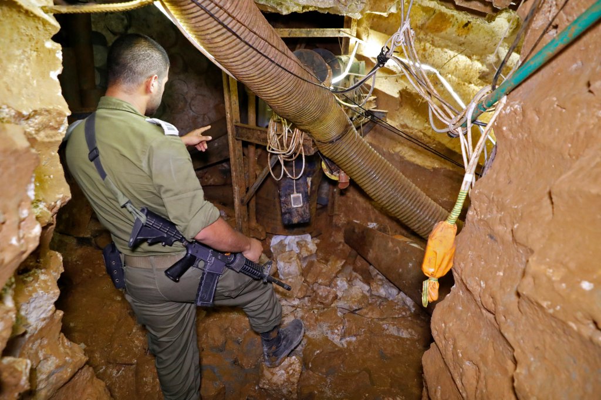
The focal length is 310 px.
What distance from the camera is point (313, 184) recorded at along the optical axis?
3986 millimetres

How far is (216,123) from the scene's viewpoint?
195 inches

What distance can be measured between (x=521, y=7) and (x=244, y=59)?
143cm

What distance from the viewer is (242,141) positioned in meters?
3.95

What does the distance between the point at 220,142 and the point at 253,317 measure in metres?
3.21

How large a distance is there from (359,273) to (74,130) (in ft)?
11.5

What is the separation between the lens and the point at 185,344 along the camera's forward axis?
243 cm

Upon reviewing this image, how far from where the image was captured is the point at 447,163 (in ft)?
12.9

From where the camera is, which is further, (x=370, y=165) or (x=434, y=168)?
(x=434, y=168)

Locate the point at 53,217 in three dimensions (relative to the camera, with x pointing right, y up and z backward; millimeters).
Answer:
(-971, -68, -1238)

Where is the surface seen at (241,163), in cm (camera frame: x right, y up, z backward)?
(-72, 45, -385)

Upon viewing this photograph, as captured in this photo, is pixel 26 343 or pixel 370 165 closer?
pixel 26 343

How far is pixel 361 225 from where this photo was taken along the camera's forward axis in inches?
166

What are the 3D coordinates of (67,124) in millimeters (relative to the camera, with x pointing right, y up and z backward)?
(-853, 276, -1150)

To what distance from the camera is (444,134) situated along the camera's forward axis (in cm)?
385

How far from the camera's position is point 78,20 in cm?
360

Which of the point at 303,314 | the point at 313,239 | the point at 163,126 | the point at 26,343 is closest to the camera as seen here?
the point at 26,343

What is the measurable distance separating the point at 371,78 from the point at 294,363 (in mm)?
3293

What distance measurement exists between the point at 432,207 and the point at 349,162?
1.01 metres

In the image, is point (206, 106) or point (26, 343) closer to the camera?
point (26, 343)

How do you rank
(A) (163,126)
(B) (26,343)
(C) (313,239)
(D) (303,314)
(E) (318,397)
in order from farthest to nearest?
(C) (313,239)
(D) (303,314)
(E) (318,397)
(A) (163,126)
(B) (26,343)

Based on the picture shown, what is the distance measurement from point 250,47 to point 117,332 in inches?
119

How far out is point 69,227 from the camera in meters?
4.08
